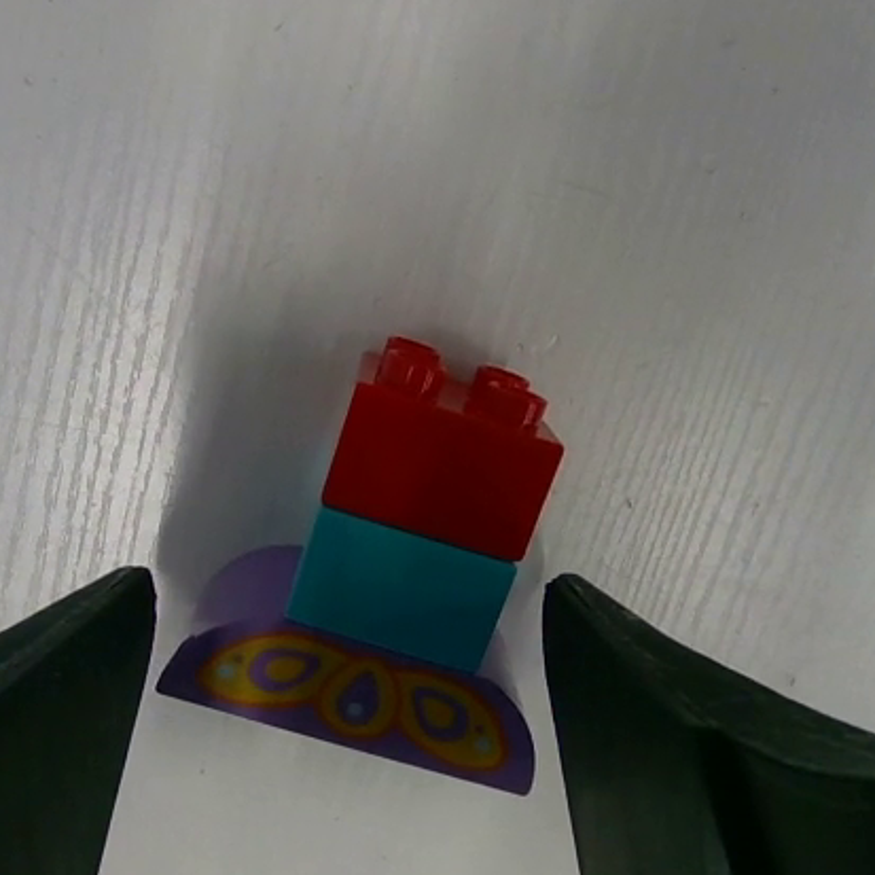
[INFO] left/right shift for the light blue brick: Right: 1.1 centimeters
